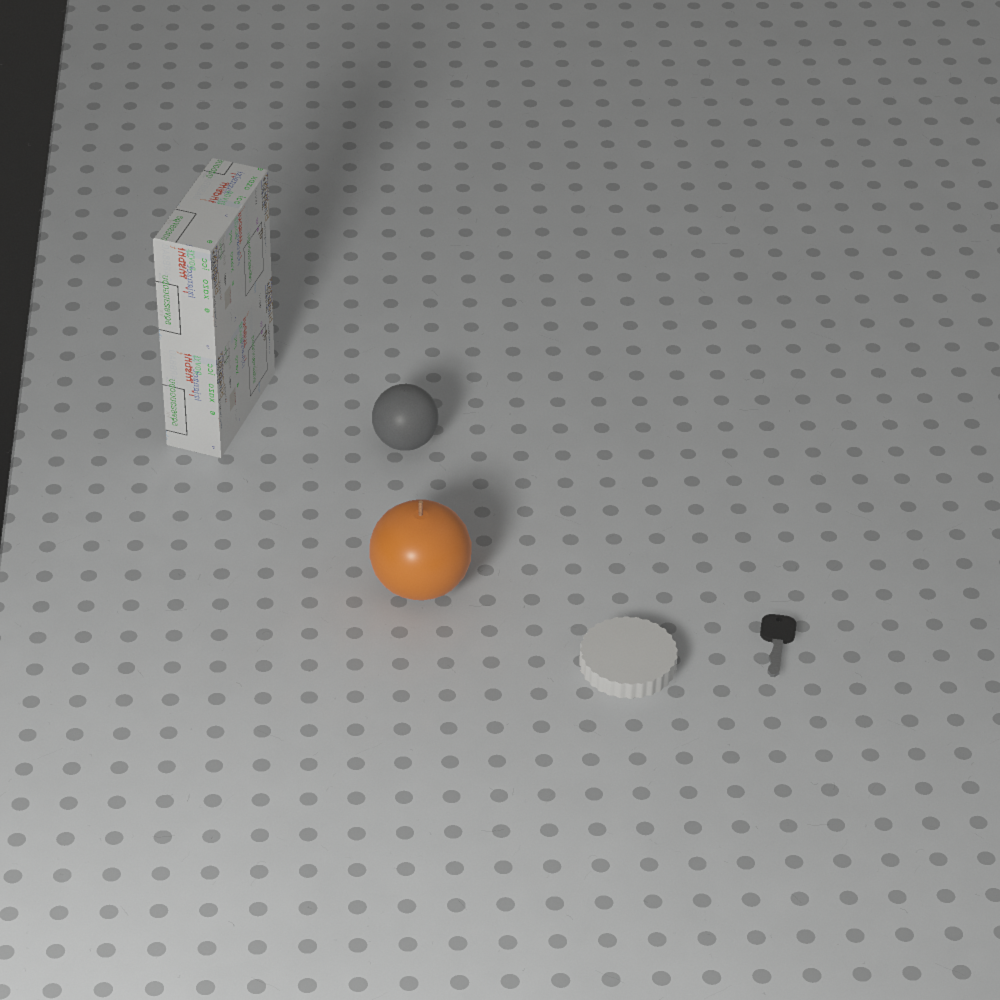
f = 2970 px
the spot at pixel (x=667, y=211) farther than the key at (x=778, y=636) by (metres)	0.33
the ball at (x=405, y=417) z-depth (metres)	1.88
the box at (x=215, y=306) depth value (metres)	1.82
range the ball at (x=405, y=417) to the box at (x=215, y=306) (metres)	0.14
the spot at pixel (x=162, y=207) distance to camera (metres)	2.11
